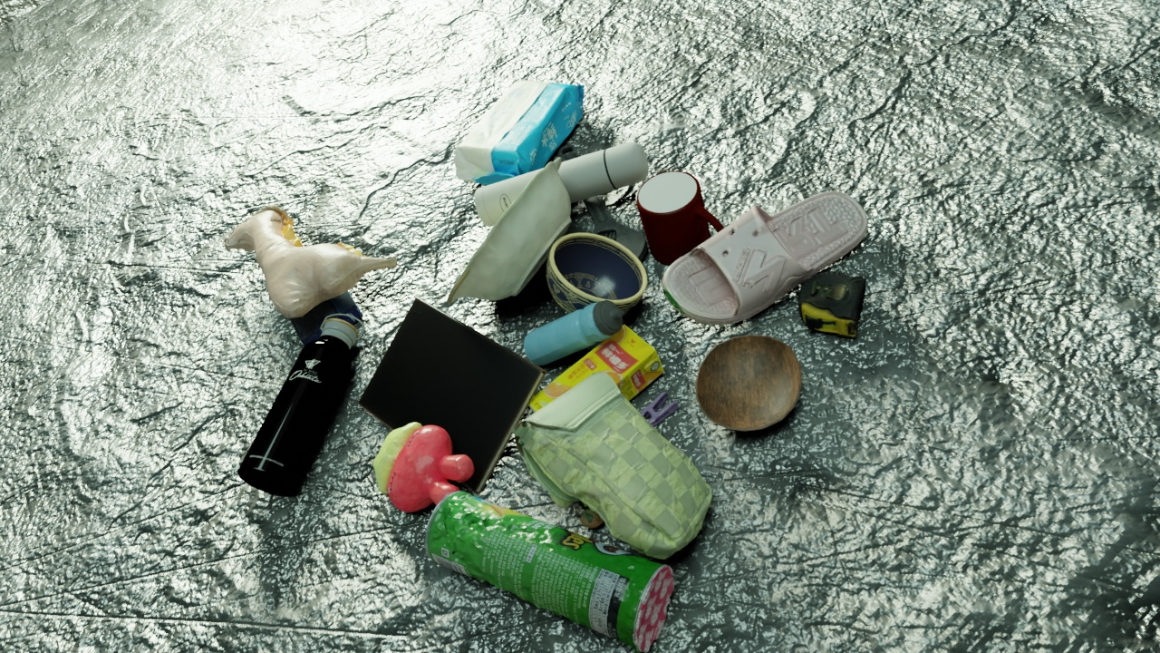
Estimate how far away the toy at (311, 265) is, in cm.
109.3
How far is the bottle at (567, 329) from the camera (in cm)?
88.0
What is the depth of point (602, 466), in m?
0.698
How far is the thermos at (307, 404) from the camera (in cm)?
95.4
